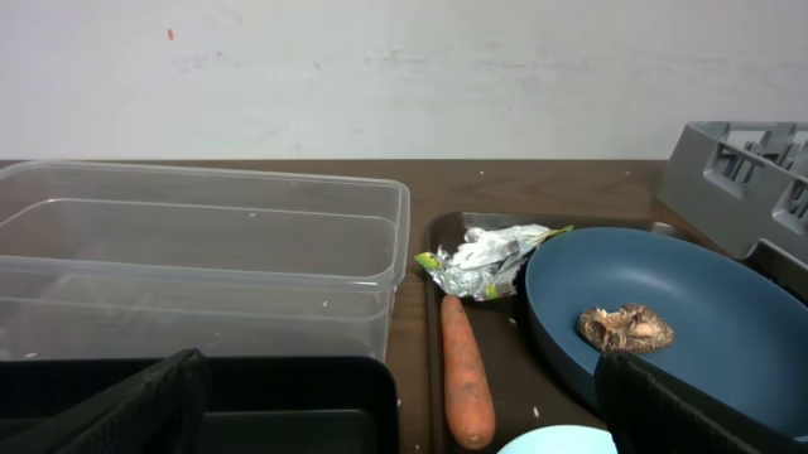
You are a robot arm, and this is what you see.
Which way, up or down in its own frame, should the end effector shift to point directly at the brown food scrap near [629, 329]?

down

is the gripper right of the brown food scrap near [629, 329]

no

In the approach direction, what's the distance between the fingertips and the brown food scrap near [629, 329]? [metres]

approximately 0.165 m

